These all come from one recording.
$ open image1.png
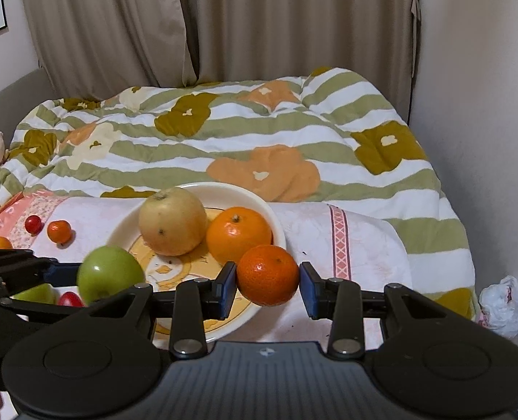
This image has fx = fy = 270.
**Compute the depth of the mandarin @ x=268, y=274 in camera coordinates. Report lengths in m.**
0.125 m

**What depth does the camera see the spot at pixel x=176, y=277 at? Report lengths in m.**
0.262 m

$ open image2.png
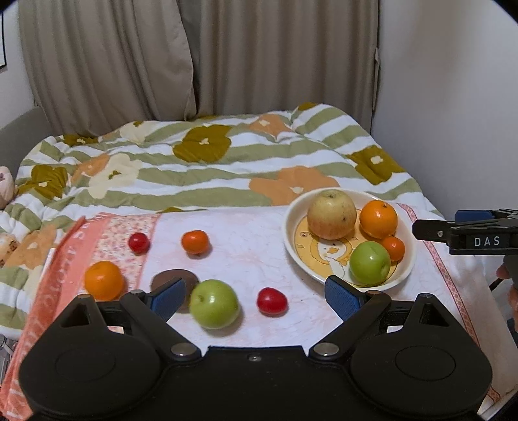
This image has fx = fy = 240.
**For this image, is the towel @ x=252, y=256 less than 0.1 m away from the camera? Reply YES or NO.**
NO

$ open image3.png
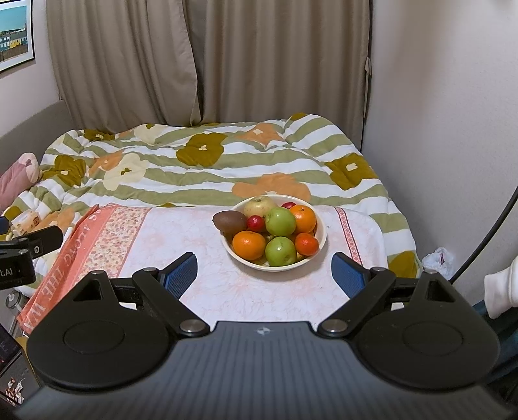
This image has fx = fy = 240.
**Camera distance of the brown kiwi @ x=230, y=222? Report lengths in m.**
0.425 m

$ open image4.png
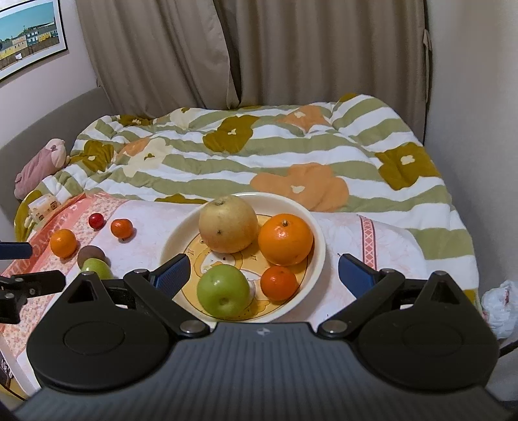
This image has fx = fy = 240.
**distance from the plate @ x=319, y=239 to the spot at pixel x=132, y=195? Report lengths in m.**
0.775 m

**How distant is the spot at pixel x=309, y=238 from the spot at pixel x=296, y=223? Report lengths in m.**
0.021 m

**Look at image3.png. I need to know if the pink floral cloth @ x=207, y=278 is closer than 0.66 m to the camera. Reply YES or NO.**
YES

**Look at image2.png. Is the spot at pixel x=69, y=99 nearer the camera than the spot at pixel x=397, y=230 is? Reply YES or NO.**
NO

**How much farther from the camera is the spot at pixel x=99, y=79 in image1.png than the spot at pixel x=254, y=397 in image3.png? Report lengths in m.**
1.247 m

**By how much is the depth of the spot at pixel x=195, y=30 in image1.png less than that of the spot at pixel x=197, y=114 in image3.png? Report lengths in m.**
0.311 m

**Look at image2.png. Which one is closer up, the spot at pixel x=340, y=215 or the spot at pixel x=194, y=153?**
the spot at pixel x=340, y=215

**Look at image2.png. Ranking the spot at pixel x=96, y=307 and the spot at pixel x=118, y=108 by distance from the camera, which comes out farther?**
the spot at pixel x=118, y=108

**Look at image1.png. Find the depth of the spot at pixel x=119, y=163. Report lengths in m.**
0.793 m

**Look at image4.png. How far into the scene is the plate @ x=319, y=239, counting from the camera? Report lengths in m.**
0.259 m

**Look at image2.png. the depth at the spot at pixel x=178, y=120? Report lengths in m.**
1.160 m

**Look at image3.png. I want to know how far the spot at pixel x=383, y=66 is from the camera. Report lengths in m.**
1.045 m

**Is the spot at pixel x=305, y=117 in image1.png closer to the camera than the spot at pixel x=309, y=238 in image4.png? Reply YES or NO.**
NO

